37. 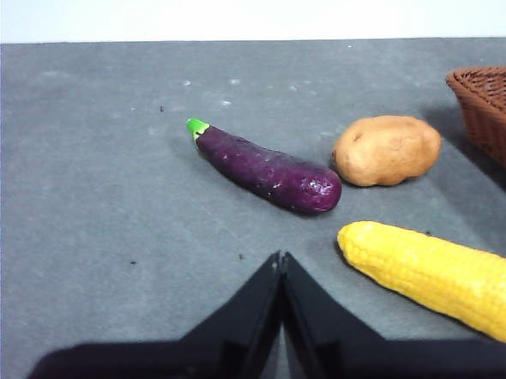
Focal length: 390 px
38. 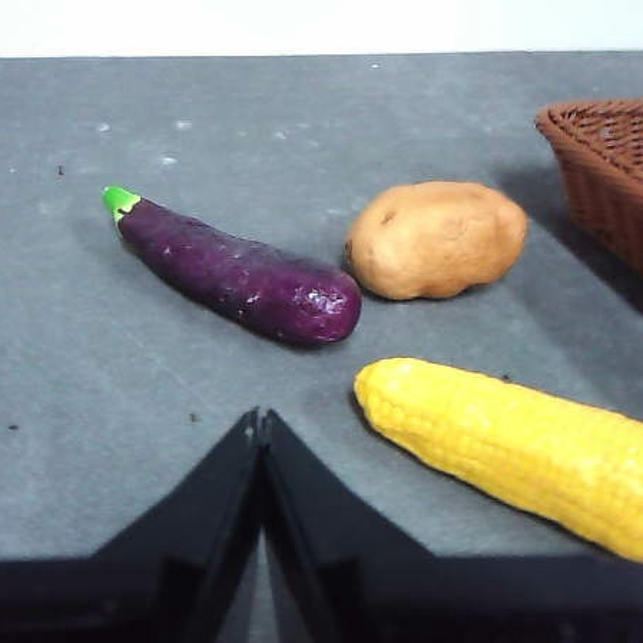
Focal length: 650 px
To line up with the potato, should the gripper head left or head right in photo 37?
Right.
